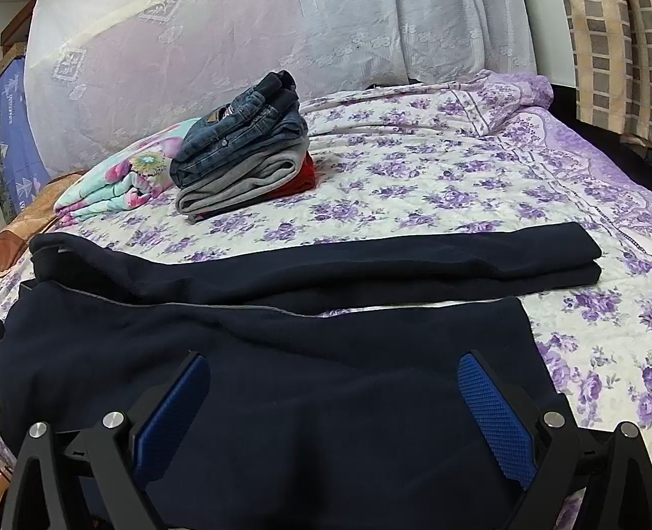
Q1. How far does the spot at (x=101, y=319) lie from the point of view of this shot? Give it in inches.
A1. 9.3

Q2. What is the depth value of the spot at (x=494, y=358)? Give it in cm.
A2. 16.1

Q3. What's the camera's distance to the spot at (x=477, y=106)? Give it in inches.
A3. 25.4

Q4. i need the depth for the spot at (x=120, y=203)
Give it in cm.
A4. 59.9

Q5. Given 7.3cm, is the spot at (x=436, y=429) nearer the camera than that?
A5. no

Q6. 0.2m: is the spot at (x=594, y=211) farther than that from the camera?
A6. yes

